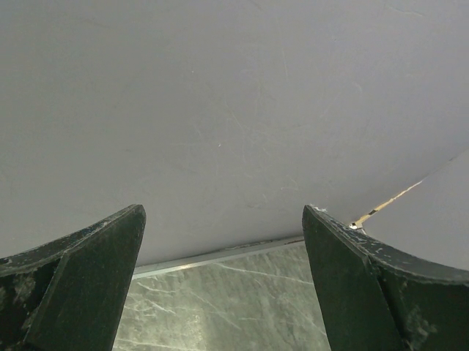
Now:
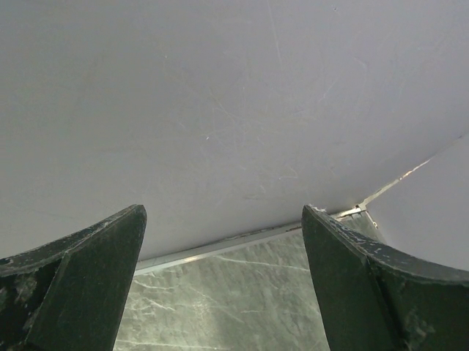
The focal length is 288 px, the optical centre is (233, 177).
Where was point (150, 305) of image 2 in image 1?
[152, 307]
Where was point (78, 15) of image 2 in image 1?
[128, 36]
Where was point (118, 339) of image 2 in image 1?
[119, 338]
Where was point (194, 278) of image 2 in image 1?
[195, 283]
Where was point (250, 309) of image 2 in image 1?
[248, 317]
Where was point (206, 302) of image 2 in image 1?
[205, 307]
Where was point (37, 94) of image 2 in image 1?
[84, 98]
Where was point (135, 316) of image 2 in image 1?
[137, 317]
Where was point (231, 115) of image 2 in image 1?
[242, 125]
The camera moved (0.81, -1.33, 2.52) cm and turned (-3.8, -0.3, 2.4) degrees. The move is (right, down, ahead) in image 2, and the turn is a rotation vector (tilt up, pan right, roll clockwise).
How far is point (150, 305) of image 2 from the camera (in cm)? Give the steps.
In image 1: (152, 307)
Lens distortion: small
With the camera's turn undone = (152, 307) rotated by (3.8, 0.3, -2.4) degrees = (161, 288)
Shift in y = 288 - 305 = -17 px
Pixels from centre = 288 - 177 = 111 px
Depth = (focal length × move down - pixels from centre × move ahead) / shift = (288 × (-1.33) - 111 × 2.52) / (-17) = (-383.04 - 279.72) / (-17) = -662.76 / (-17) = 39.0 cm
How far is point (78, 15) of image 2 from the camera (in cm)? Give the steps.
In image 1: (128, 36)
Lens distortion: small
With the camera's turn undone = (128, 36) rotated by (3.8, 0.3, -2.4) degrees = (120, 17)
Shift in x = 120 - 78 = 42 px
Pixels from centre = 120 - 233 = -113 px
Depth = (focal length × move right - pixels from centre × move ahead) / shift = (288 × 0.81 - (-113) × 2.52) / 42 = (233.28 - (-284.76)) / 42 = 518.04 / 42 = 12.3 cm
